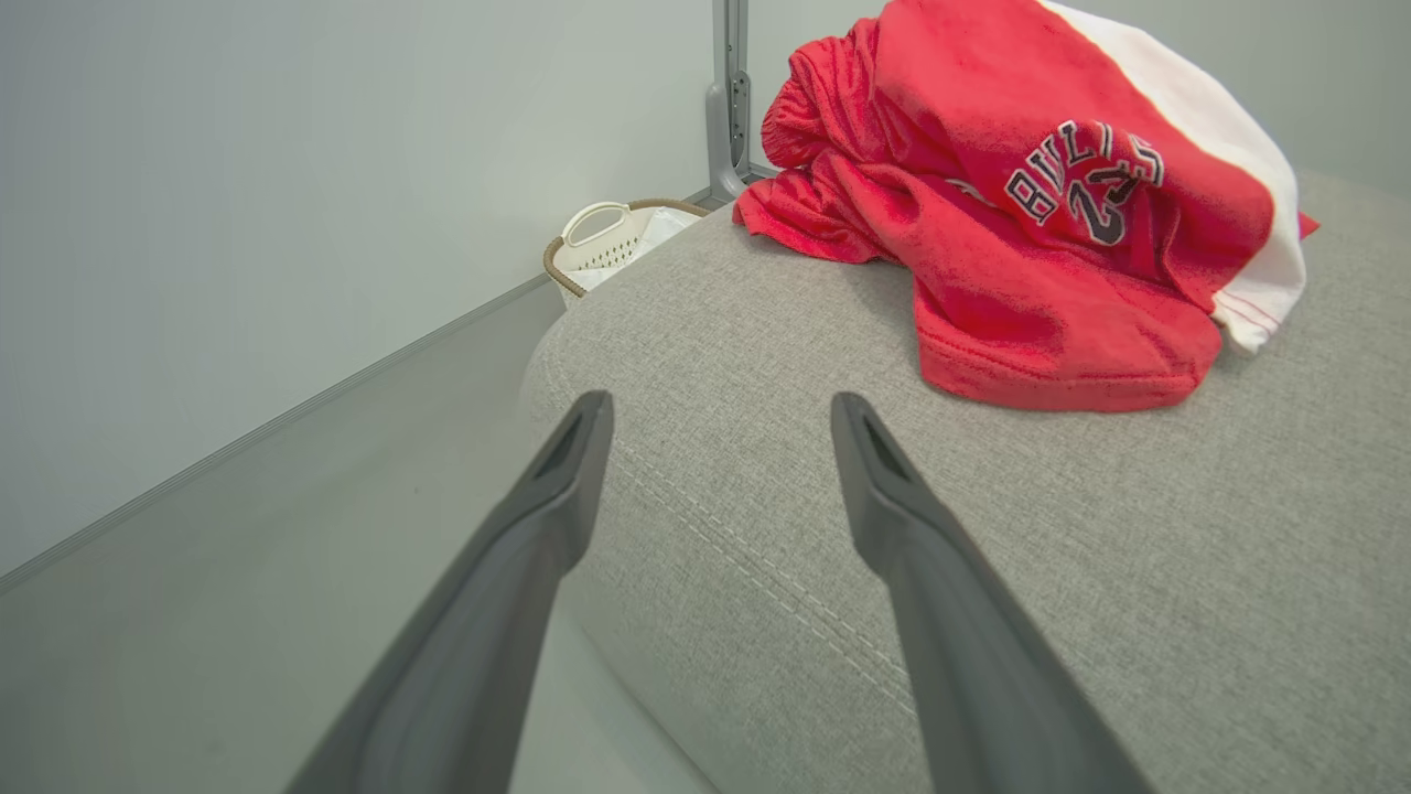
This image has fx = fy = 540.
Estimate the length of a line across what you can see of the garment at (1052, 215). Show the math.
True span: about 20.8 cm
Edge pixels: (840, 37), (1217, 353)
Apparent span = sqrt((1217 - 840)^2 + (353 - 37)^2) = 492 px
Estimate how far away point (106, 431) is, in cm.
46.8
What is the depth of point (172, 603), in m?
0.501
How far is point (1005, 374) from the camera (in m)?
0.191
